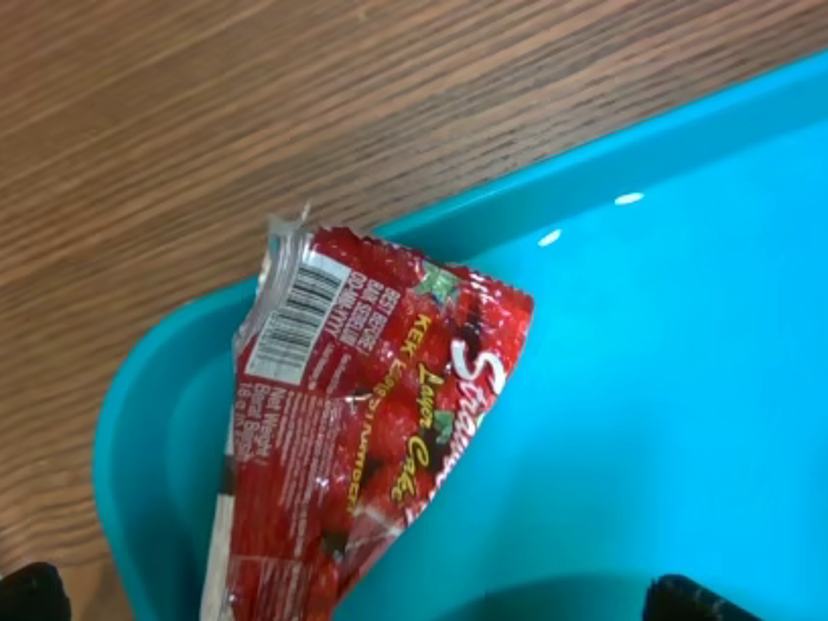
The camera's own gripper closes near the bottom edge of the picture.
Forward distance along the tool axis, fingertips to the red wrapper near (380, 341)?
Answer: Estimated 3.1 inches.
